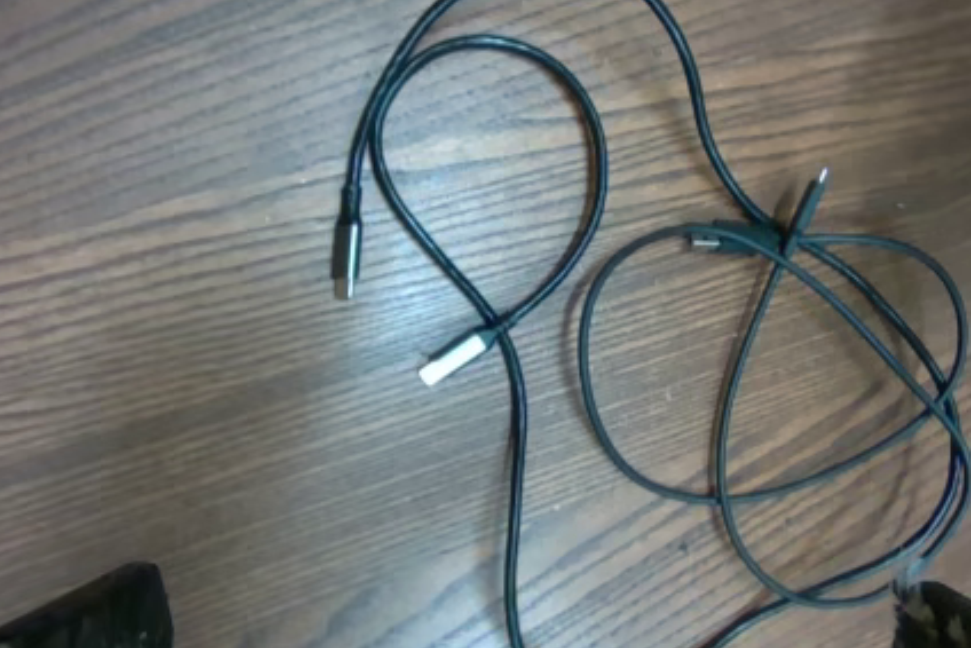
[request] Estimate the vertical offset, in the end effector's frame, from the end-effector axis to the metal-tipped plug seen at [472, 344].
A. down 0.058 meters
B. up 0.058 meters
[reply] A. down 0.058 meters
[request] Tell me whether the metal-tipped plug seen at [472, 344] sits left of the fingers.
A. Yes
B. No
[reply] A. Yes
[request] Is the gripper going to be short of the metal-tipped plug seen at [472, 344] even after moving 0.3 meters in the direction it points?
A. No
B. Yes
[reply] A. No
